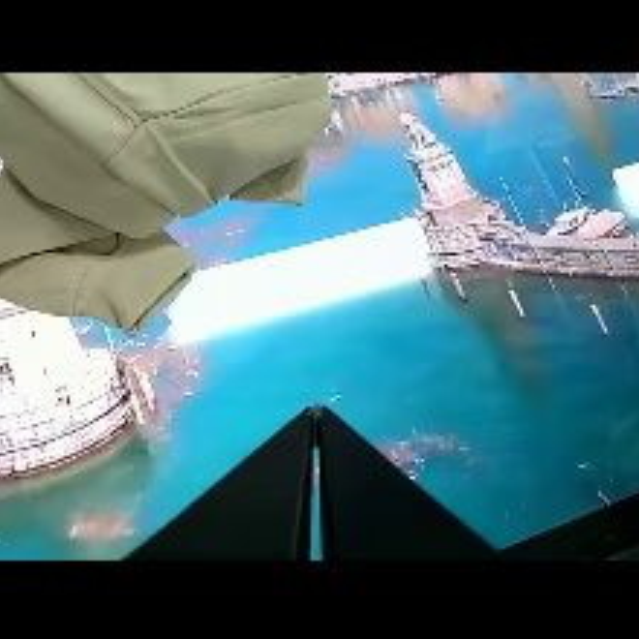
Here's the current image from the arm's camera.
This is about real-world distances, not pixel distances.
[INFO] spatial distance the point at 254,236 to the point at 518,108: 11.8 in.
[INFO] camera range to the point at 396,440: 21.4 in.
[INFO] the point at 18,143 z distance from camera: 20.2 in.
[INFO] the point at 518,108 range from camera: 26.9 in.
[INFO] distance between the point at 466,445 and the point at 18,143: 16.2 in.
